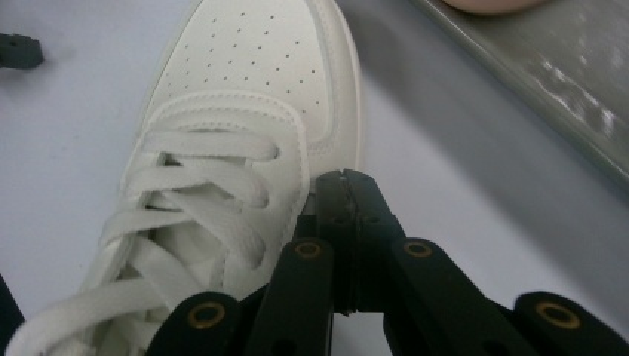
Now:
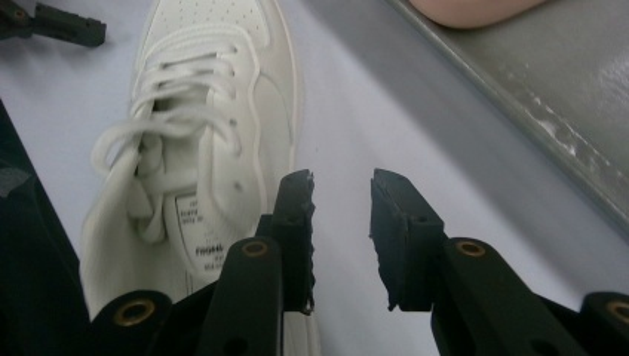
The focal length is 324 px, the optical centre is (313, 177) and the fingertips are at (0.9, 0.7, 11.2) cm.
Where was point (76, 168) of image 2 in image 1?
[24, 222]
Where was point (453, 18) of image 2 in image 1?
[476, 4]
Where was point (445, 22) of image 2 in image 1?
[468, 9]
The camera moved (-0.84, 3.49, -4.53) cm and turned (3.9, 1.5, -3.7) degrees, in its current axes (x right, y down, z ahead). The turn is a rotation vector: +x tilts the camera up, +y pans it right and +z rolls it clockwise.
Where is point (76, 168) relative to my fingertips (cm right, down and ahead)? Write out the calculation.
Same point in image 1: (24, 222)
Lens distortion: small
With the camera's turn undone = (24, 222) rotated by (-3.9, -1.5, 3.7) degrees = (2, 226)
Disparity in x = 2 - 76 = -74 px
Pixels from centre = 2 - 313 = -311 px
Depth = (focal length * move right - pixels from centre * move ahead) / disparity = (324 * (-0.84) - (-311) * (-4.53)) / (-74) = (-272.16 - 1408.83) / (-74) = -1680.99 / (-74) = 22.7 cm
Right of the camera: about -16.8 cm
Down from the camera: about -0.7 cm
Offset = (right, down, depth) - fingertips = (-16.8, -0.7, 22.7) - (0.9, 0.7, 11.2) = (-17.7, -1.4, 11.5) cm
Between the fingers? no
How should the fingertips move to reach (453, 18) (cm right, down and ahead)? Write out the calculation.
Same point in image 1: (476, 4)
Lens distortion: small
With the camera's turn undone = (476, 4) rotated by (-3.9, -1.5, 3.7) degrees = (470, 43)
Disparity in y = 43 - 18 = 25 px
Pixels from centre = 43 - 177 = -134 px
Depth = (focal length * move down - pixels from centre * move ahead) / disparity = (324 * 3.49 - (-134) * (-4.53)) / 25 = (1130.76 - 607.02) / 25 = 523.74 / 25 = 20.9 cm
Right of the camera: about 9.1 cm
Down from the camera: about -10.4 cm
Offset = (right, down, depth) - fingertips = (9.1, -10.4, 20.9) - (0.9, 0.7, 11.2) = (8.2, -11.1, 9.7) cm
Between the fingers? no
